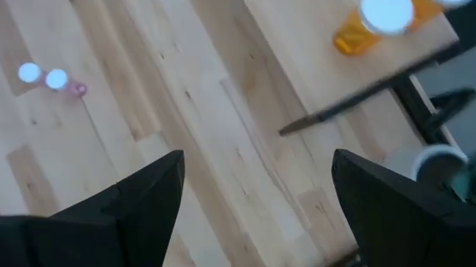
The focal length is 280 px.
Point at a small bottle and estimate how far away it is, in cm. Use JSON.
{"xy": [381, 18], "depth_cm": 23.0}
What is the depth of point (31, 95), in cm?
42.0
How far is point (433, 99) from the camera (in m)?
0.46
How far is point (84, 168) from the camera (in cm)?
40.8
